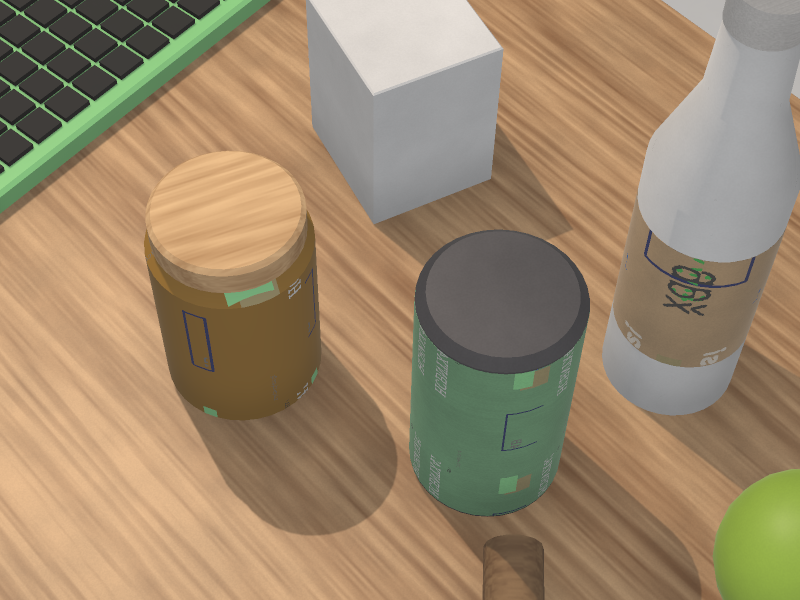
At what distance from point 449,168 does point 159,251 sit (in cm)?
19.0

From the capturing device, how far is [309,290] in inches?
24.32

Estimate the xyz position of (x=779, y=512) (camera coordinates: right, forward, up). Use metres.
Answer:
(0.145, 0.572, -0.081)

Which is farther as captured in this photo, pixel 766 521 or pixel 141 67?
pixel 141 67

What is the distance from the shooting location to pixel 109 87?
761mm

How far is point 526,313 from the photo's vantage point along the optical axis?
0.554m

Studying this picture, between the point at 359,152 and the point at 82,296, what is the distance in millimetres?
147

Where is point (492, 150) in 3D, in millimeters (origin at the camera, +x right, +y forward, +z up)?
(45, 731, 73)

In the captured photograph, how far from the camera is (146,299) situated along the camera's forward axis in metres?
0.704

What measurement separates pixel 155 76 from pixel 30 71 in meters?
0.063

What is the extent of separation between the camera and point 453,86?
2.224ft

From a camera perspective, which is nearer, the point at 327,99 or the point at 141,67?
the point at 327,99

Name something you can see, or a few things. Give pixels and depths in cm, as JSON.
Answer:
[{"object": "jar", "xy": [235, 283], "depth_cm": 58.1}, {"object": "bottle", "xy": [709, 217], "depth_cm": 55.8}]

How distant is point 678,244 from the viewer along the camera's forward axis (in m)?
0.577

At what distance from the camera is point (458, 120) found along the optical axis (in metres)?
0.699

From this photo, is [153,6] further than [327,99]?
Yes

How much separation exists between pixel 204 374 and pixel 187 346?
0.060 ft

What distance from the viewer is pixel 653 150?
57.2 cm
